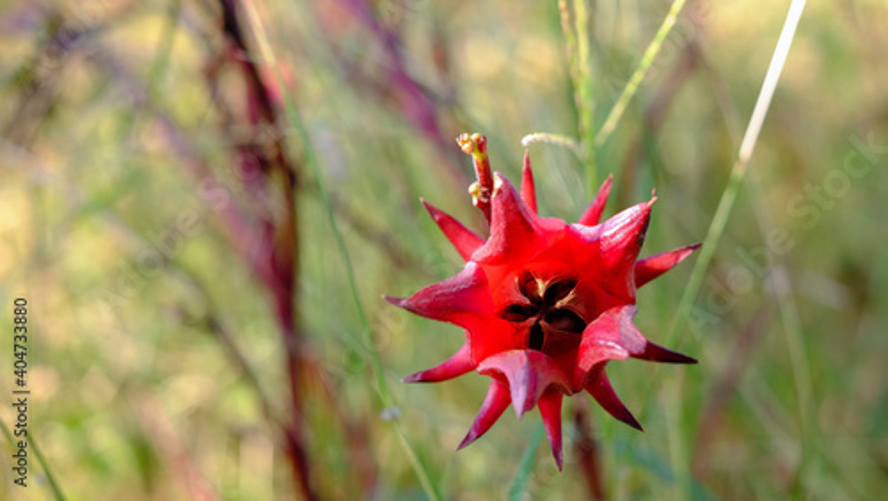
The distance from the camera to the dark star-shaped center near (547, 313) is 24 centimetres.
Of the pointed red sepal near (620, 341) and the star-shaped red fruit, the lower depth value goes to the pointed red sepal.
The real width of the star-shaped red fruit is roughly 5 centimetres.
